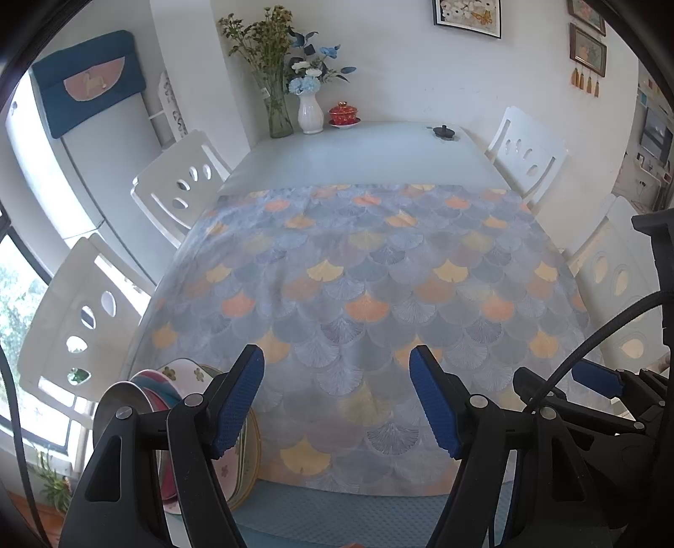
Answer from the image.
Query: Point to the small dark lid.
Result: (443,133)
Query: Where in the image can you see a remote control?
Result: This photo doesn't show any remote control.
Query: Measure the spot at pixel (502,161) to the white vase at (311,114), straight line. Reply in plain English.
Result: The distance separating the spot at pixel (502,161) and the white vase at (311,114) is roughly 67.1 centimeters.
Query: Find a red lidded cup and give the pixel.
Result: (343,114)
